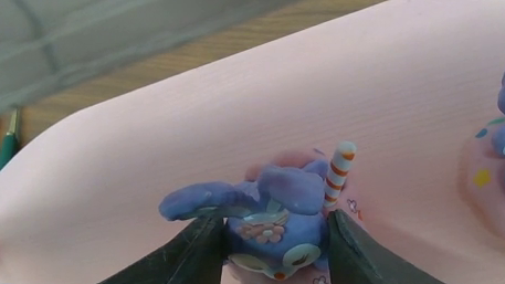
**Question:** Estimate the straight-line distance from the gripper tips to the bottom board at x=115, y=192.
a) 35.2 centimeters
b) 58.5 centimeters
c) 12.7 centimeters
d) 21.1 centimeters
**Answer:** c

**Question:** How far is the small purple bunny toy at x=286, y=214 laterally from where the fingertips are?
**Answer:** right by 0.4 centimeters

